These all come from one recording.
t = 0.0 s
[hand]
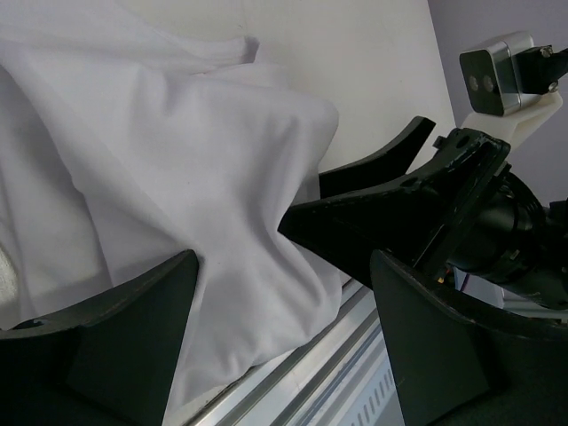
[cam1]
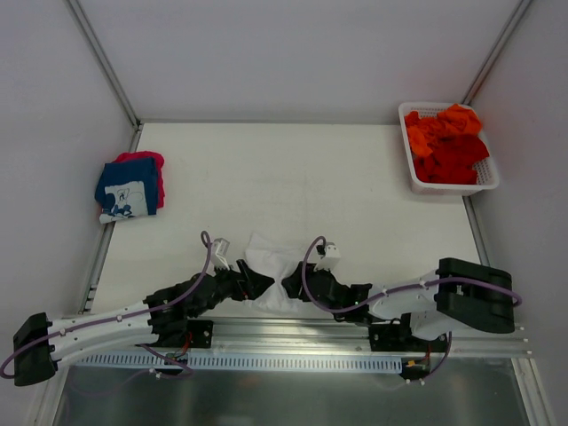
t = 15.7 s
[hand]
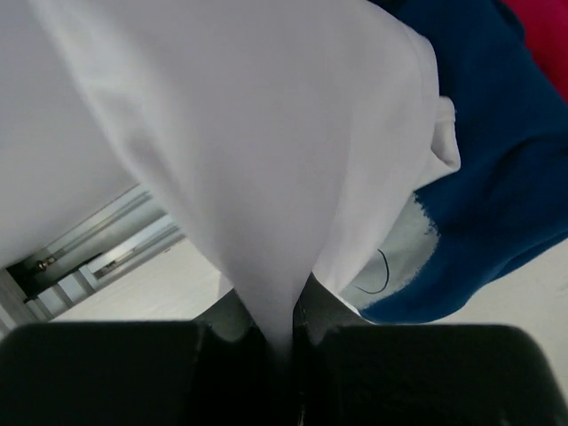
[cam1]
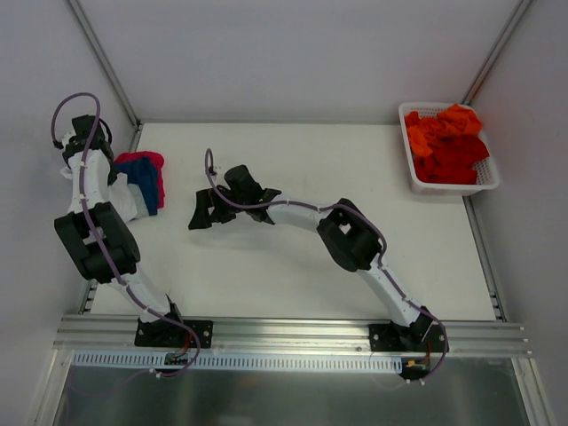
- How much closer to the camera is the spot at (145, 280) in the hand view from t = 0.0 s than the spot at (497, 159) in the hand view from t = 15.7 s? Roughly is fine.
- 0.09 m
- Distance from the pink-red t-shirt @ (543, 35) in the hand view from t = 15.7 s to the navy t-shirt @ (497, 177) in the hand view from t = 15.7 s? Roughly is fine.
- around 0.08 m
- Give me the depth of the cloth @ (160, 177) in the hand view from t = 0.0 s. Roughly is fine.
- around 0.16 m
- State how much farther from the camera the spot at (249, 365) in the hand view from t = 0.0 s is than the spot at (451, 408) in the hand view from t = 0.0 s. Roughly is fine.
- around 0.12 m
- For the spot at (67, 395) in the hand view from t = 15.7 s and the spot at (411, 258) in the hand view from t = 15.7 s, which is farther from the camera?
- the spot at (411, 258) in the hand view from t = 15.7 s
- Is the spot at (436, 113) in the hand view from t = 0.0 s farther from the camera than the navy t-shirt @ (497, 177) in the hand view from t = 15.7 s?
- yes
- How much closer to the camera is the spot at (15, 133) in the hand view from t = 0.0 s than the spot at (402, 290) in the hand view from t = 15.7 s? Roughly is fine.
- 0.08 m
